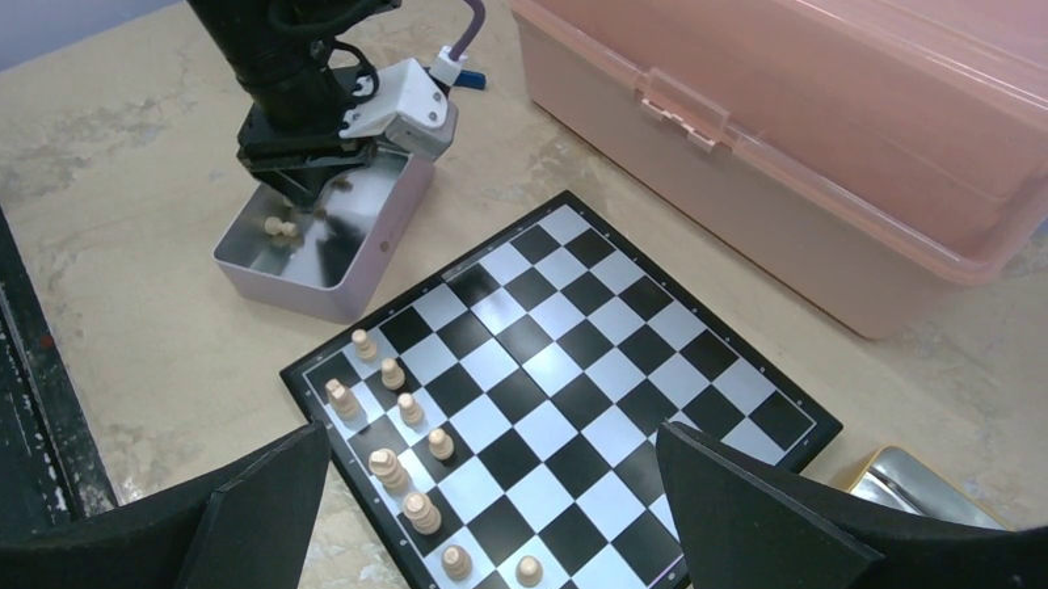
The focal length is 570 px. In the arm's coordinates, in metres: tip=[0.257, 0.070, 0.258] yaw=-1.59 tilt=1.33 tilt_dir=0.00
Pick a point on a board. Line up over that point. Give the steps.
Board: pixel (555, 348)
Going straight down, the gripper lands at: (511, 569)
Error right in the picture ≈ 0.034 m
Error up in the picture ≈ 0.148 m
Picture right, in the arm's axes = (cos(yaw), sin(yaw)) = (cos(-1.59), sin(-1.59)) = (-0.019, -1.000)
Picture up, in the arm's axes = (-sin(yaw), cos(yaw)) = (1.000, -0.019)
Move = error right × picture right + error up × picture up = 0.034 × (-0.019, -1.000) + 0.148 × (1.000, -0.019) = (0.147, -0.037) m
Goal = tip + move = (0.257, 0.070) + (0.147, -0.037) = (0.404, 0.033) m
Distance to move = √(0.147² + (-0.037)²) = 0.152 m
Lined up before moving (within 0.02 m)? 0.152 ≥ 0.02, so no
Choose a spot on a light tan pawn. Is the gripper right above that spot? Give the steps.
Light tan pawn: pixel (386, 466)
Going straight down, the gripper lands at: (511, 569)
Error right in the picture ≈ -0.072 m
Error up in the picture ≈ 0.049 m
Picture right, in the arm's axes = (cos(yaw), sin(yaw)) = (cos(-1.59), sin(-1.59)) = (-0.019, -1.000)
Picture up, in the arm's axes = (-sin(yaw), cos(yaw)) = (1.000, -0.019)
Move = error right × picture right + error up × picture up = -0.072 × (-0.019, -1.000) + 0.049 × (1.000, -0.019) = (0.050, 0.071) m
Goal = tip + move = (0.257, 0.070) + (0.050, 0.071) = (0.307, 0.141) m
Distance to move = √(0.050² + 0.071²) = 0.087 m
Lined up (within 0.02 m)? 0.087 ≥ 0.02, so no
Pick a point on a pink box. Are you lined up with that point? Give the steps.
Pink box: pixel (813, 100)
Going straight down, the gripper lands at: (511, 569)
Error right in the picture ≈ 0.192 m
Error up in the picture ≈ 0.238 m
Picture right, in the arm's axes = (cos(yaw), sin(yaw)) = (cos(-1.59), sin(-1.59)) = (-0.019, -1.000)
Picture up, in the arm's axes = (-sin(yaw), cos(yaw)) = (1.000, -0.019)
Move = error right × picture right + error up × picture up = 0.192 × (-0.019, -1.000) + 0.238 × (1.000, -0.019) = (0.234, -0.197) m
Goal = tip + move = (0.257, 0.070) + (0.234, -0.197) = (0.491, -0.127) m
Distance to move = √(0.234² + (-0.197)²) = 0.306 m
Lined up (within 0.02 m)? 0.306 ≥ 0.02, so no
